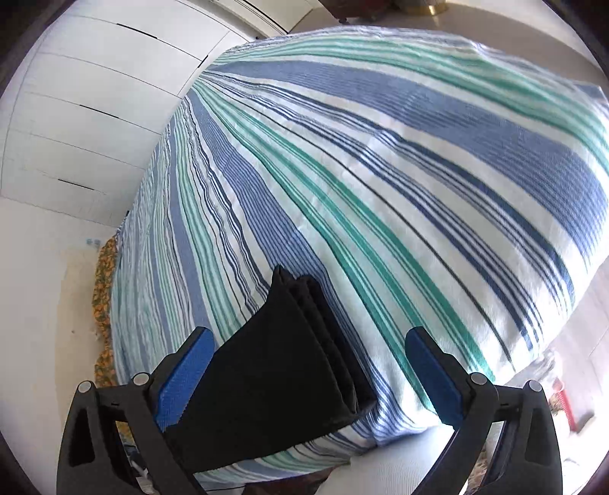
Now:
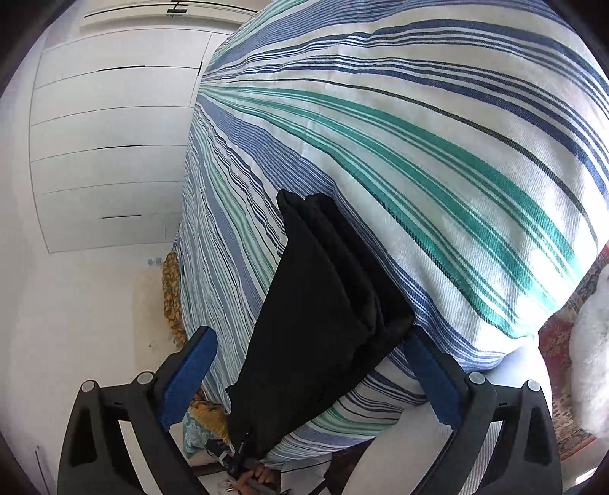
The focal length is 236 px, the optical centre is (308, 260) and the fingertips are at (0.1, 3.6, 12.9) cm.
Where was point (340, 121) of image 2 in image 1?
[348, 217]
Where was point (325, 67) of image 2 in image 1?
[348, 151]
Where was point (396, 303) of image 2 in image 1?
[365, 391]
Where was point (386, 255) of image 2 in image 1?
[365, 355]
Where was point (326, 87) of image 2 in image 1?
[344, 173]
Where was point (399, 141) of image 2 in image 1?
[398, 267]
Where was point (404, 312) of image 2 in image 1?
[370, 398]
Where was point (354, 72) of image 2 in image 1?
[376, 174]
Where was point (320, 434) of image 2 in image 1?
[263, 467]
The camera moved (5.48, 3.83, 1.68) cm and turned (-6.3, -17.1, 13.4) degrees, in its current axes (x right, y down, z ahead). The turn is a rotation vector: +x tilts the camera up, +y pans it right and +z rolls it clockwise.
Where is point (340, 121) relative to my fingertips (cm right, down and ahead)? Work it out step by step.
In image 1: (348, 217)
Lens distortion: significant, but it mostly cancels in the depth
Without the rotation = (348, 217) rotated by (6.3, 17.1, -13.4) degrees = (412, 166)
Parallax in x = 412 − 340 = 72 px
Pixels from centre = 412 − 308 = 104 px
Depth = (focal length × move right − pixels from centre × move ahead) ÷ parallax = (236 × 5.48 − 104 × 1.68) ÷ 72 = (1293.28 − 174.72) ÷ 72 = 1118.56 ÷ 72 = 15.5 cm
Right of the camera ≈ 2.4 cm
Down from the camera ≈ -10.5 cm
Offset = (right, down, depth) − fingertips = (2.4, -10.5, 15.5) − (0.1, 3.6, 12.9) = (2.3, -14.1, 2.6) cm
Between the fingers? no
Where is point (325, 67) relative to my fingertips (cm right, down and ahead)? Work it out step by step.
In image 1: (348, 151)
Lens distortion: significant, but it mostly cancels in the depth
Without the rotation = (348, 151) rotated by (6.3, 17.1, -13.4) degrees = (396, 90)
Parallax in x = 396 − 325 = 71 px
Pixels from centre = 396 − 308 = 88 px
Depth = (focal length × move right − pixels from centre × move ahead) ÷ parallax = (236 × 5.48 − 88 × 1.68) ÷ 71 = (1293.28 − 147.84) ÷ 71 = 1145.44 ÷ 71 = 16.1 cm
Right of the camera ≈ 1.6 cm
Down from the camera ≈ -17.6 cm
Offset = (right, down, depth) − fingertips = (1.6, -17.6, 16.1) − (0.1, 3.6, 12.9) = (1.5, -21.2, 3.2) cm
Between the fingers? no
